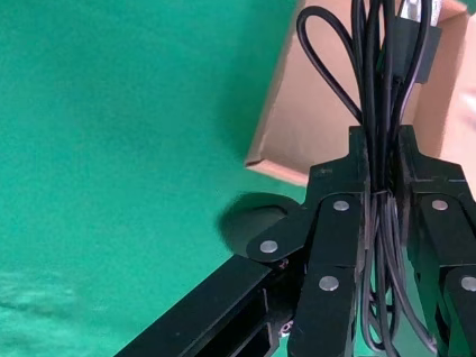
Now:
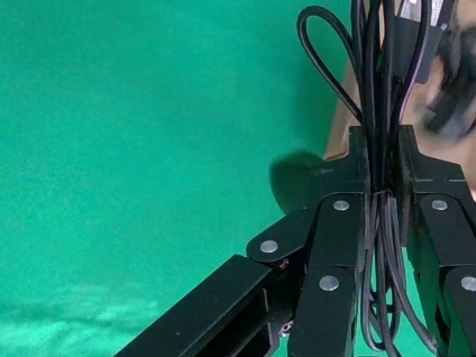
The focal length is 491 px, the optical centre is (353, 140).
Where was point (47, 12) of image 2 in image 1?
out of view
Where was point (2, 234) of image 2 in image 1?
out of view
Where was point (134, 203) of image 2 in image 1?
[57, 197]
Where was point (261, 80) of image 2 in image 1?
[189, 87]
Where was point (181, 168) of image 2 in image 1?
[105, 166]
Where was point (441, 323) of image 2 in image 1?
on the gripper
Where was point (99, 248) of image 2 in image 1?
[20, 237]
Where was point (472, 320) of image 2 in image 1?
on the gripper
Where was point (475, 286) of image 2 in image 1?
on the gripper
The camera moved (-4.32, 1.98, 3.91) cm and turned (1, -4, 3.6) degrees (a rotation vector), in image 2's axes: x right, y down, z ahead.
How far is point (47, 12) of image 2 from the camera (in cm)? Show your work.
In image 1: out of view, so can't triangulate
Estimated depth ≈ 36.9 cm
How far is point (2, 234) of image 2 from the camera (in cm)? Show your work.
In image 1: out of view, so can't triangulate
Estimated depth ≈ 34.3 cm
